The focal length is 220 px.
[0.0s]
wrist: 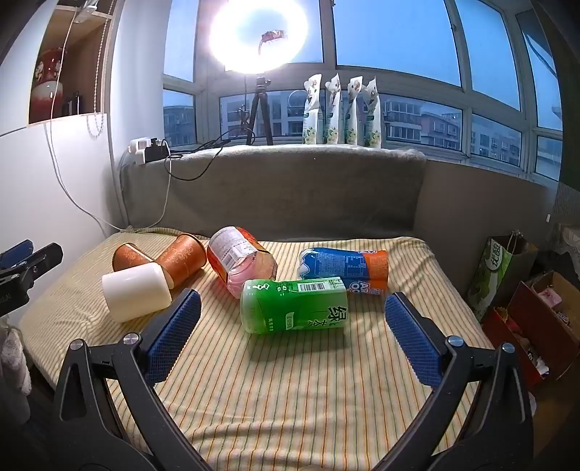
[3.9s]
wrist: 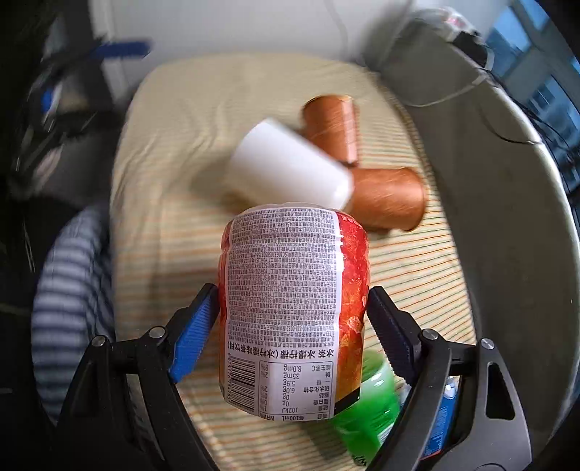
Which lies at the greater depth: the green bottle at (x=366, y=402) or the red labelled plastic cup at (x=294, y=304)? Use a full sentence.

From the camera's viewpoint, the farther of the green bottle at (x=366, y=402) and the red labelled plastic cup at (x=294, y=304) is the green bottle.

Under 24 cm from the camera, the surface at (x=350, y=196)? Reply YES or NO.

YES.

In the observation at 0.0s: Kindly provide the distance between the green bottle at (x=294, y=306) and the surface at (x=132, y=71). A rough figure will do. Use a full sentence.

The distance separating the green bottle at (x=294, y=306) and the surface at (x=132, y=71) is roughly 90 cm.

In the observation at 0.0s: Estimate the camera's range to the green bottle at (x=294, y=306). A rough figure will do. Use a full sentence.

As far as I can tell, the green bottle at (x=294, y=306) is 23 cm from the camera.

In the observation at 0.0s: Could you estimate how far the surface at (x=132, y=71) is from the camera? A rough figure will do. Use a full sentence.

The camera is separated from the surface at (x=132, y=71) by 49 cm.

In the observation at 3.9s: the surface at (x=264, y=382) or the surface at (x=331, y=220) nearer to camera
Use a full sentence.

Comparing the surface at (x=264, y=382) with the surface at (x=331, y=220), the nearer to the camera is the surface at (x=264, y=382).

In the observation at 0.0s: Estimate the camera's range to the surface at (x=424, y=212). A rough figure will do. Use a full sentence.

The camera depth at the surface at (x=424, y=212) is 47 cm.

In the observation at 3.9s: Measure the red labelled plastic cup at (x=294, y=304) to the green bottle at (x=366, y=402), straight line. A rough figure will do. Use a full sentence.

Going straight from the red labelled plastic cup at (x=294, y=304) to the green bottle at (x=366, y=402) covers 11 cm.

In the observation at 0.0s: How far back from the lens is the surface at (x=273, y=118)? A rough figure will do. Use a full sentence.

Looking through the camera, the surface at (x=273, y=118) is about 116 cm away.

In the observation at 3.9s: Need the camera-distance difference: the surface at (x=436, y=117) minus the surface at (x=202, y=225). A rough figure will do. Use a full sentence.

The surface at (x=436, y=117) sits deeper in the scene than the surface at (x=202, y=225), by 10 cm.

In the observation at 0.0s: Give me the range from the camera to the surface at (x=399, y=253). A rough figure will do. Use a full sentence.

The surface at (x=399, y=253) sits 39 cm from the camera.

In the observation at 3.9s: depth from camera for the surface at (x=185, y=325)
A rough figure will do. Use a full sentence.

The picture puts the surface at (x=185, y=325) at a depth of 8 cm.

